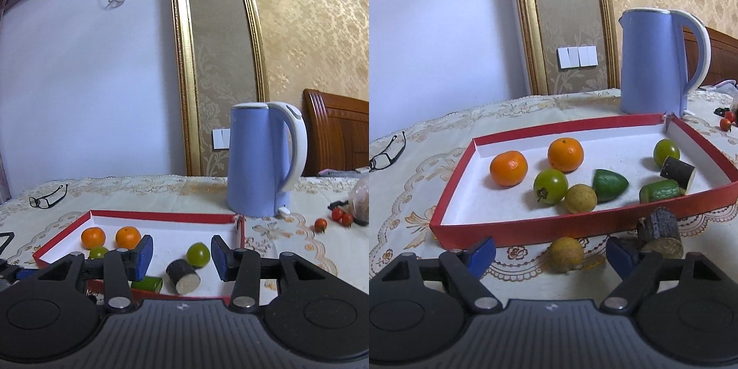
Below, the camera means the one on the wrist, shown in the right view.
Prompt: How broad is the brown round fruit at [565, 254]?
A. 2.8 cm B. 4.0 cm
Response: A

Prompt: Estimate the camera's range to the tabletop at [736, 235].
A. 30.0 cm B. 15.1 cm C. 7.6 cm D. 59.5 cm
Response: B

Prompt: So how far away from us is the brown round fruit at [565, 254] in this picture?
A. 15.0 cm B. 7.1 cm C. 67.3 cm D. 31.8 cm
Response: A

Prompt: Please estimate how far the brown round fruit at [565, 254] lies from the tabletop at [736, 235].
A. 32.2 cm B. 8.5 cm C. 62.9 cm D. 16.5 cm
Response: D

